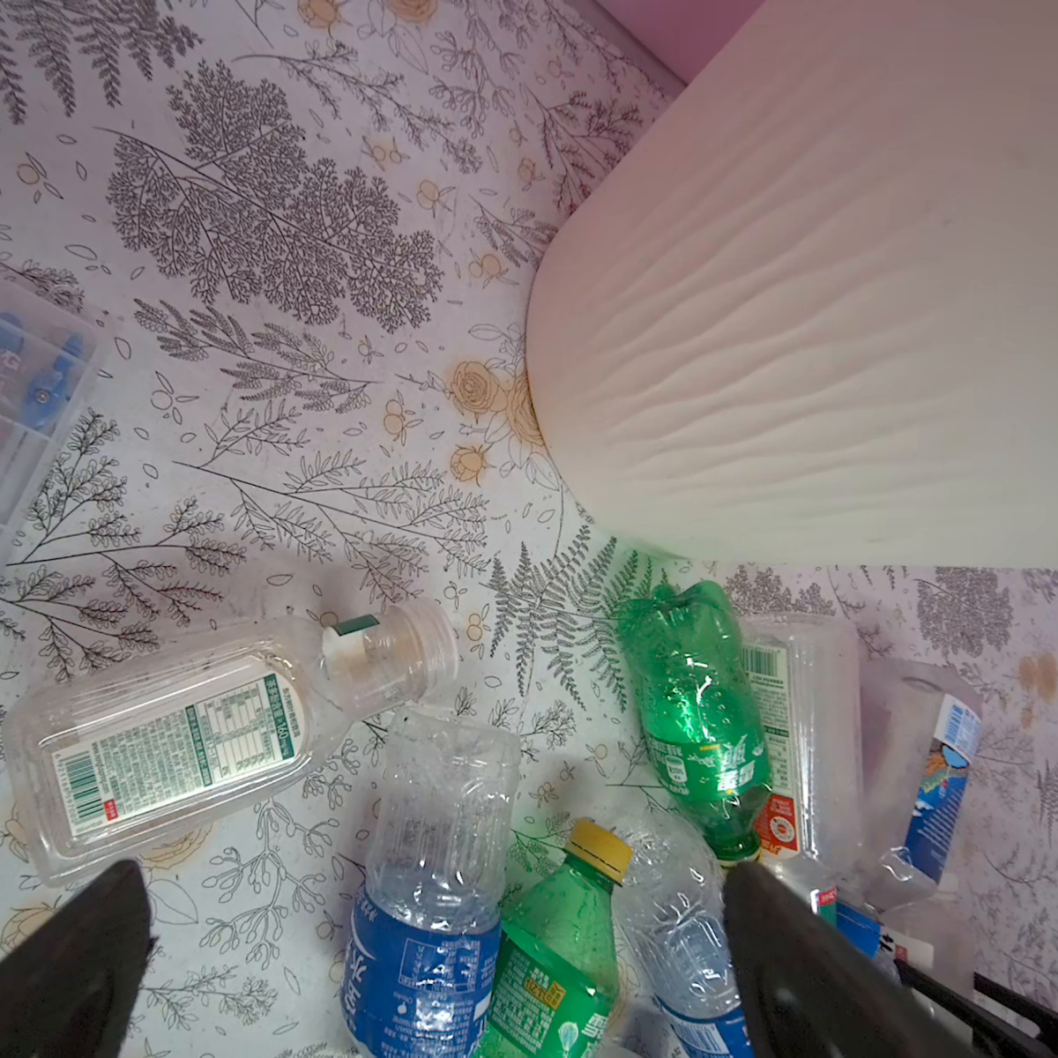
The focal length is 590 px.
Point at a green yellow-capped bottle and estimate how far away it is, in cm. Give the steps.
Pixel: (680, 637)
Edges: (645, 736), (755, 707)
Apparent size = sqrt((755 - 645)^2 + (736 - 707)^2) = 114 px
True size ≈ 5.8 cm
Distance from the camera = focal length * true size / apparent size = 590 * 5.8 / 114 = 30.0 cm
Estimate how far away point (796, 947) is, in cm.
7.5
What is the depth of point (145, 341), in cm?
25.5
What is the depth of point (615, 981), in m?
0.280
